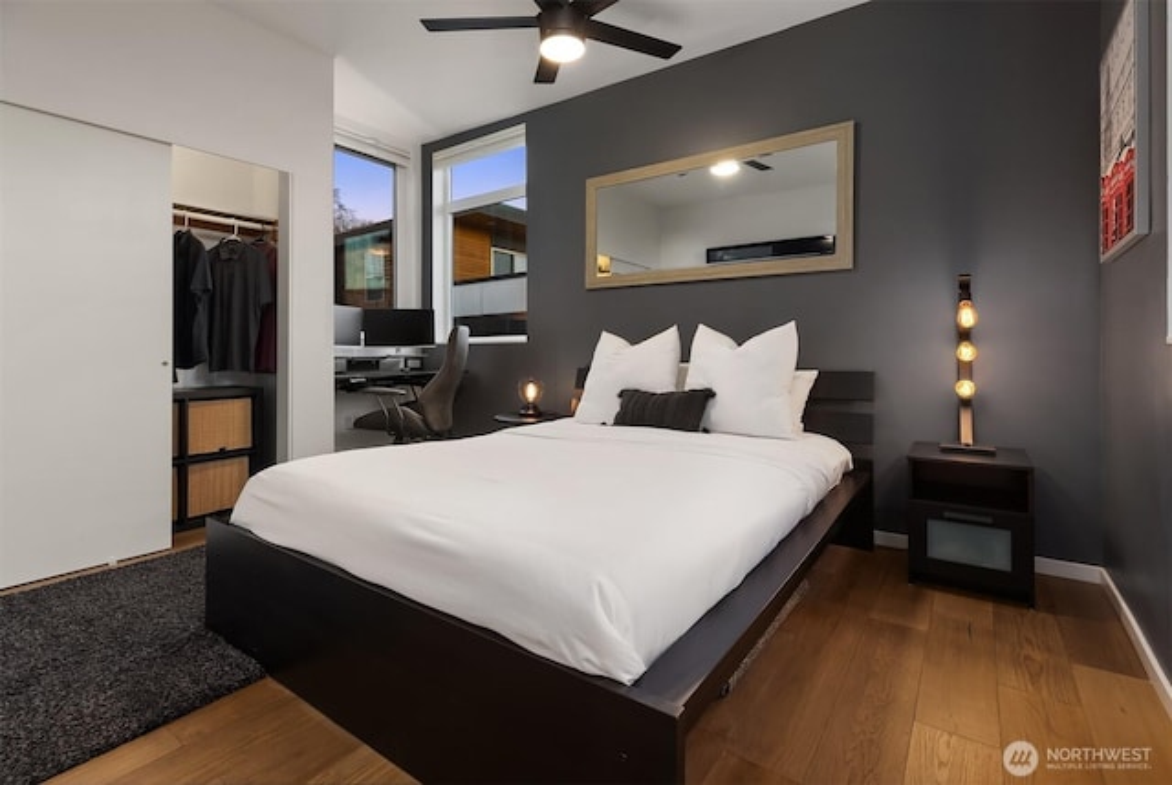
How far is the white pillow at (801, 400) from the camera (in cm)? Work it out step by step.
Edges: (811, 369), (794, 431)
Actual size ≈ 31.7 cm
Size in pixels = √((811 − 794)² + (431 − 369)²) = 64 px
Focal length ≈ 570 px
Depth = focal length × actual size ÷ size in pixels = 570 × 31.7 ÷ 64 = 282.3 cm
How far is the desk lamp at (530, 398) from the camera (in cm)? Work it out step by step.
Edges: (530, 378), (530, 418)
Actual size ≈ 27.4 cm
Size in pixels = 418 − 378 = 40 px
Depth = focal length × actual size ÷ size in pixels = 570 × 27.4 ÷ 40 = 390.4 cm
